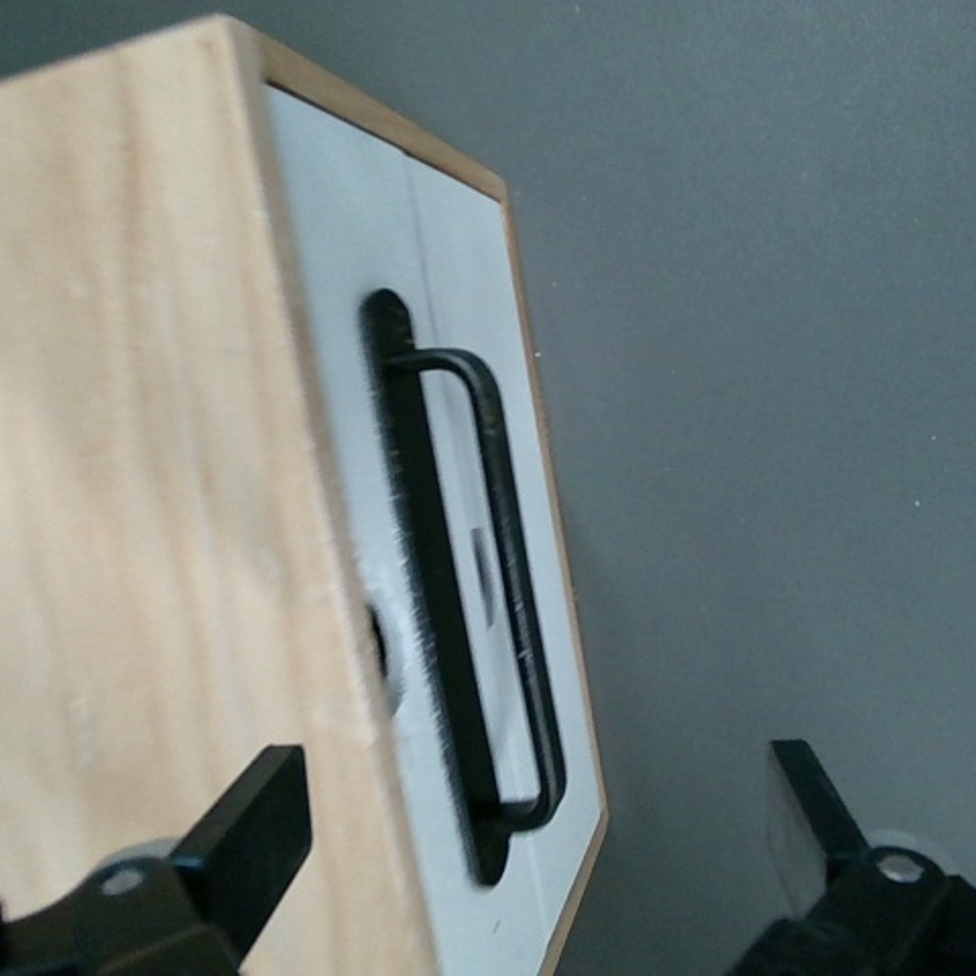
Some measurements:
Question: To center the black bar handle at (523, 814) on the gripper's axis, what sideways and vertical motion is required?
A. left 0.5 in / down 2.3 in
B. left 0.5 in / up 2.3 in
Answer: A. left 0.5 in / down 2.3 in

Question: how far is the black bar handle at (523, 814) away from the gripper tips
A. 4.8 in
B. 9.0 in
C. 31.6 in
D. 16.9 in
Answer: A. 4.8 in

